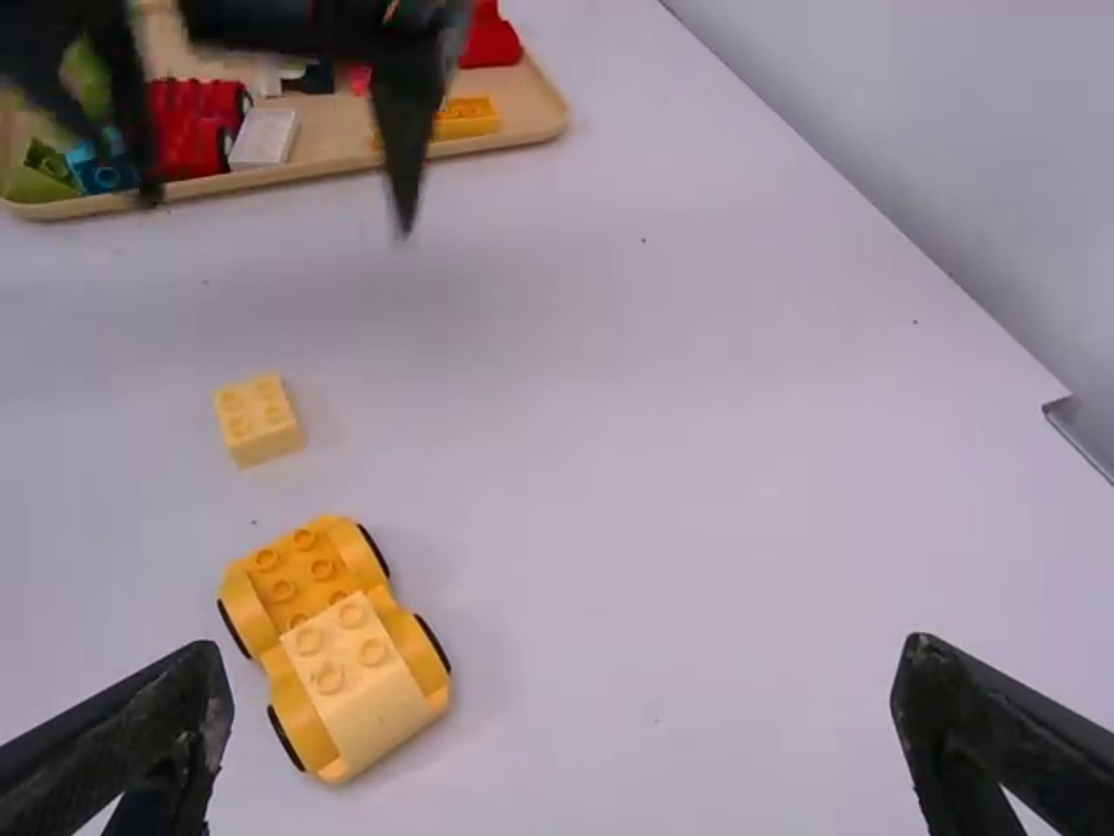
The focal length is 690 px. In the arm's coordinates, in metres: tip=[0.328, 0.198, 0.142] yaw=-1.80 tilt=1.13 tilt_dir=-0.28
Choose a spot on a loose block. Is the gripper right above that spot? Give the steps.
Loose block: at (260, 420)
Going straight down, the gripper lands: below the picture
Gap right in the picture ≈ -0.126 m
Gap up in the picture ≈ 0.166 m
Picture right, in the arm's axes = (cos(yaw), sin(yaw)) = (cos(-1.80), sin(-1.80)) = (-0.227, -0.974)
Picture up, in the arm's axes = (-sin(yaw), cos(yaw)) = (0.974, -0.227)
Move = gap right × picture right + gap up × picture up = -0.126 × (-0.227, -0.974) + 0.166 × (0.974, -0.227) = (0.190, 0.085) m
Target = tip + move = (0.328, 0.198) + (0.190, 0.085) = (0.518, 0.283) m
Length of the move = √(0.190² + 0.085²) = 0.208 m
Lined up (within 0.02 m)? 0.208 ≥ 0.02, so no
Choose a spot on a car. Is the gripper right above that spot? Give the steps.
Car: at (335, 647)
Going straight down, the gripper lands: below the picture
Gap right in the picture ≈ -0.067 m
Gap up in the picture ≈ 0.055 m
Picture right, in the arm's axes = (cos(yaw), sin(yaw)) = (cos(-1.80), sin(-1.80)) = (-0.227, -0.974)
Picture up, in the arm's axes = (-sin(yaw), cos(yaw)) = (0.974, -0.227)
Move = gap right × picture right + gap up × picture up = -0.067 × (-0.227, -0.974) + 0.055 × (0.974, -0.227) = (0.069, 0.053) m
Target = tip + move = (0.328, 0.198) + (0.069, 0.053) = (0.397, 0.251) m
Length of the move = √(0.069² + 0.053²) = 0.087 m
Lined up (within 0.02 m)? 0.087 ≥ 0.02, so no
